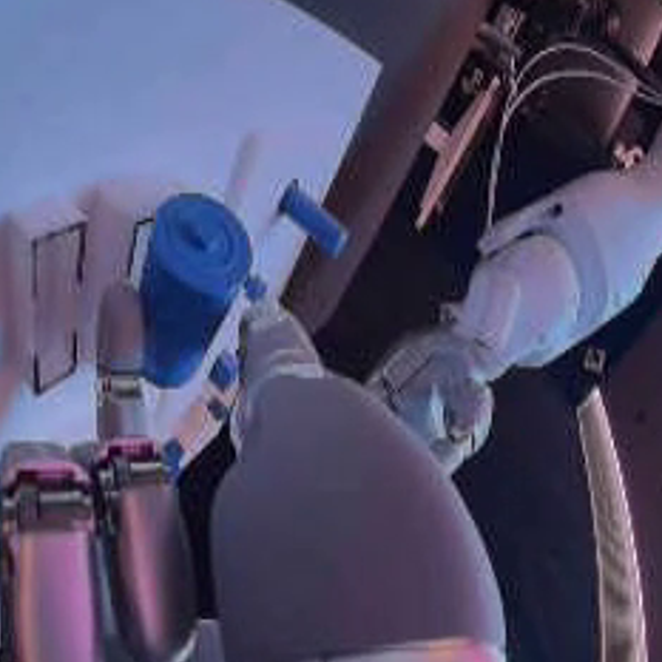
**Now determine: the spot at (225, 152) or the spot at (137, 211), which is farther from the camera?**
The farther one is the spot at (225, 152).

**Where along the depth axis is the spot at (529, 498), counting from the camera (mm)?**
Around 1540 millimetres.

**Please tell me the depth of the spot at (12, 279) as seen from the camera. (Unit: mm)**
That's 88 millimetres.

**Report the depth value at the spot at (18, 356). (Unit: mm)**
104 millimetres from the camera.

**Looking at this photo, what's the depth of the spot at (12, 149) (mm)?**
Its depth is about 72 millimetres.

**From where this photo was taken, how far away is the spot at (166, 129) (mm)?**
It's 124 millimetres away.

